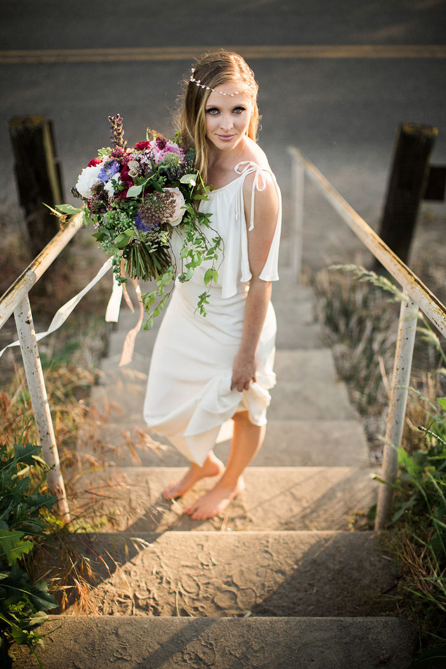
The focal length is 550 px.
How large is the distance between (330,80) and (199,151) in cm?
799

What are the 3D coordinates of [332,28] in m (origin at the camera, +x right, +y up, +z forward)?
(1.98, 5.54, 9.95)

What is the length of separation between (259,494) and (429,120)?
6.92 metres

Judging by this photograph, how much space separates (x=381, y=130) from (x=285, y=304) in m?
4.41

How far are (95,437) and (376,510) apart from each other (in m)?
1.26

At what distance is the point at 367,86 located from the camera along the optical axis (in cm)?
854

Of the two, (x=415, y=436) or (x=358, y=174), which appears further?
(x=358, y=174)

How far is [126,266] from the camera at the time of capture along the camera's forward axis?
5.81ft

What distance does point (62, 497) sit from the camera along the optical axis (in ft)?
5.78

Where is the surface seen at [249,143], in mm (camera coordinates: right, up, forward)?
(87, 627, 1808)

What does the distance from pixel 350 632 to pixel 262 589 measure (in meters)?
0.37

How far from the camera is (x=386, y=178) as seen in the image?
21.4 ft

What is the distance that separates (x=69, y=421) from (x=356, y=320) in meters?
2.12

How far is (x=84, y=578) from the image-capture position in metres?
1.65

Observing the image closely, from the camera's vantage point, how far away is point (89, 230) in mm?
5645

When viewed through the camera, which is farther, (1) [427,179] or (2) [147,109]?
(2) [147,109]

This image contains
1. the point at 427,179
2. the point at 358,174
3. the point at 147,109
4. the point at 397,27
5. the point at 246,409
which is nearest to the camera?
the point at 246,409

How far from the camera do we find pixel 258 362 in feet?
6.66

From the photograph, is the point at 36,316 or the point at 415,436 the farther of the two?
the point at 36,316

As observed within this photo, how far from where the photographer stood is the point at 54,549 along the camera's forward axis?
1669mm

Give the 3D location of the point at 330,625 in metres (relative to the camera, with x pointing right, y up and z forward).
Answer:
(0.29, -0.79, 1.49)

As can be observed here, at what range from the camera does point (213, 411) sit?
1989 mm

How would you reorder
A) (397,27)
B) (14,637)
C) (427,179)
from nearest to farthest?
(14,637) < (427,179) < (397,27)
